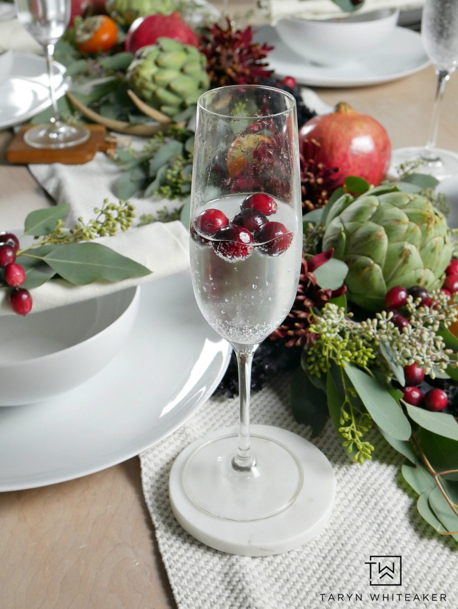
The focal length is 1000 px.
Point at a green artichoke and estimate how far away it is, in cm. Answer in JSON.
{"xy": [387, 243], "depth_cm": 75.2}
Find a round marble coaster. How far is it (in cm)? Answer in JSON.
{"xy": [252, 528], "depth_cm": 64.9}
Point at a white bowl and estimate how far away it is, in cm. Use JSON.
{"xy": [337, 35], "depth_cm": 118.3}
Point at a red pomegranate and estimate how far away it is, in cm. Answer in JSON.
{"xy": [350, 144], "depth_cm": 93.2}
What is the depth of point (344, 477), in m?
0.69
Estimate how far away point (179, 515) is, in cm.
65.7
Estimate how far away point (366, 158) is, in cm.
94.1
